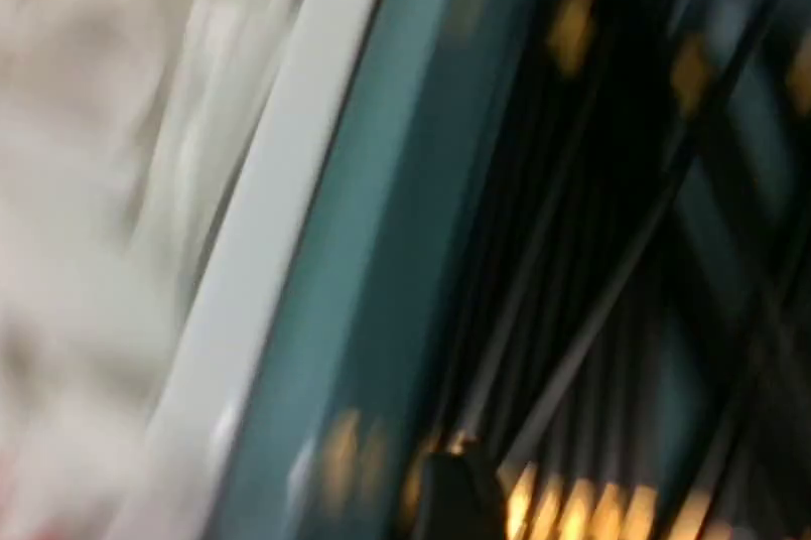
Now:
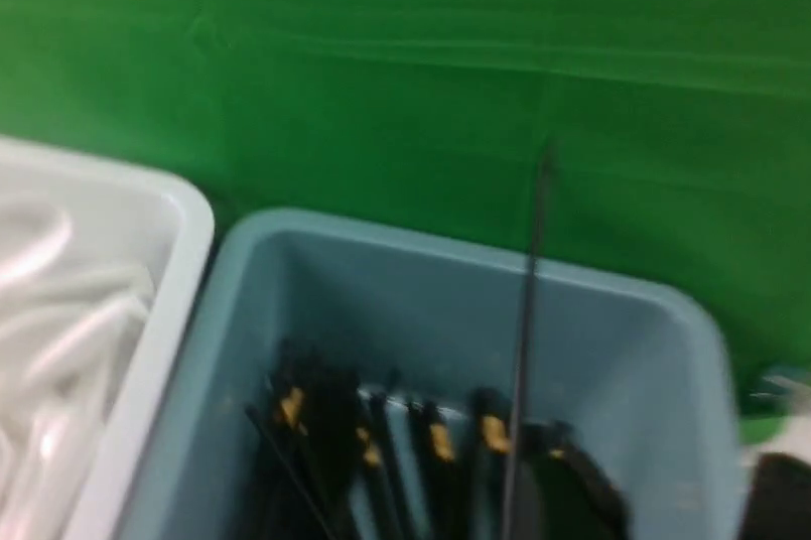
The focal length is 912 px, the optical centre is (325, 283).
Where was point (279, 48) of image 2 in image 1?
out of view
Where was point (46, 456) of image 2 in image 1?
[216, 53]
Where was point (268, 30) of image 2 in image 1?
out of view
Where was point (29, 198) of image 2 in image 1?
out of view
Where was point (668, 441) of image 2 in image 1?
out of view
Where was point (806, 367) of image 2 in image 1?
out of view
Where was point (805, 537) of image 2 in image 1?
on the gripper
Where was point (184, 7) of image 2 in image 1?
out of view
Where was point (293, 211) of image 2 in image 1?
out of view
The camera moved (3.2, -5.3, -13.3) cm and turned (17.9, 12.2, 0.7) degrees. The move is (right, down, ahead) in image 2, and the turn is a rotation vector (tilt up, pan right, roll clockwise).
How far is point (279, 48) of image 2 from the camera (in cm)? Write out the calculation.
In image 1: out of view, so can't triangulate
Estimated depth ≈ 35.7 cm
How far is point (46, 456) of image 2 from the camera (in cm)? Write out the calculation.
In image 1: (216, 53)
Lens distortion: small
Corrected for the turn = (216, 53) rotated by (-17.9, -12.2, -0.7) degrees = (14, 342)
Parallax in y = 342 - 456 = -114 px
Pixels from centre = 342 - 283 = 59 px
Depth = (focal length · move down - pixels from centre · move ahead) / parallax = (912 · (-5.3) - 59 · (-13.3)) / (-114) = (-4833.6 - (-784.7)) / (-114) = -4048.9 / (-114) = 35.5 cm
